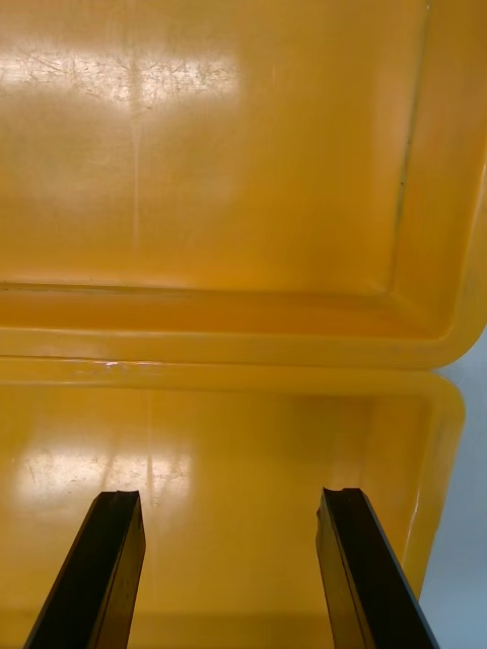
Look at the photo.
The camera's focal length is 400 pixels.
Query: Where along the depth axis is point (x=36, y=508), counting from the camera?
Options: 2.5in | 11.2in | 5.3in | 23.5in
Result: 11.2in
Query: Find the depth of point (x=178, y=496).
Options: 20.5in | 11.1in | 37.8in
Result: 11.1in
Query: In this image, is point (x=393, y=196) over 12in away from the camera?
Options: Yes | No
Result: No
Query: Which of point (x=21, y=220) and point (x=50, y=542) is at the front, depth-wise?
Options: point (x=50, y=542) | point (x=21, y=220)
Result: point (x=21, y=220)
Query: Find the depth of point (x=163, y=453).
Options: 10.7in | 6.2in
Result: 10.7in
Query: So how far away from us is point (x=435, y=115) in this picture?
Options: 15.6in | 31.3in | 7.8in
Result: 7.8in
